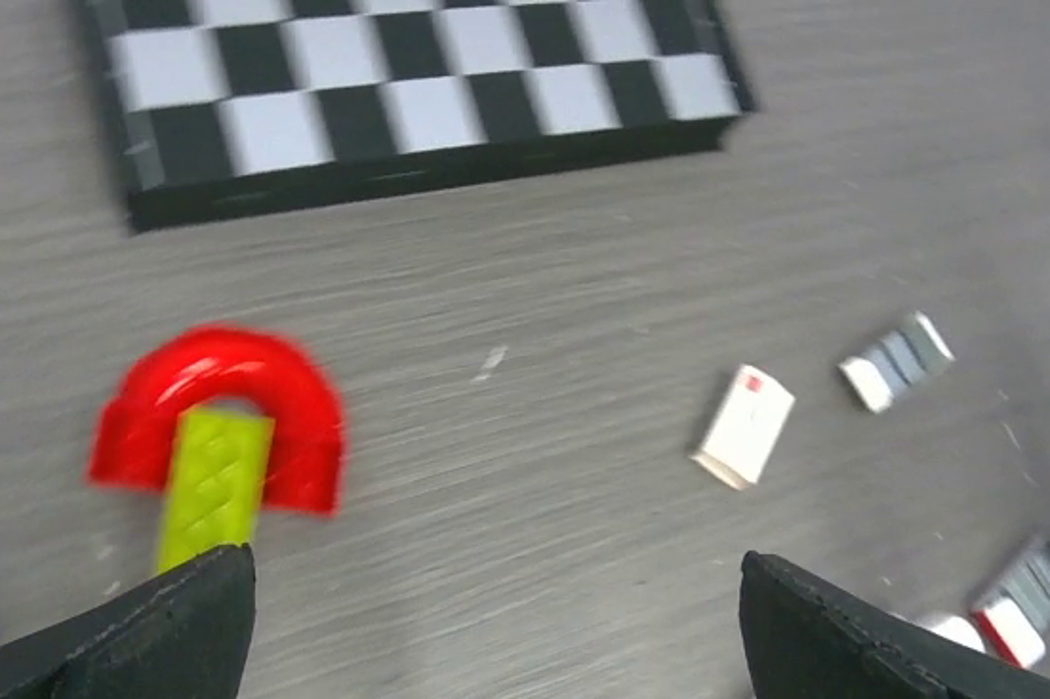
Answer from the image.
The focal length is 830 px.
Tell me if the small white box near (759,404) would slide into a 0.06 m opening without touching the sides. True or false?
true
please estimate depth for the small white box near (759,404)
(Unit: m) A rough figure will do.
0.41 m
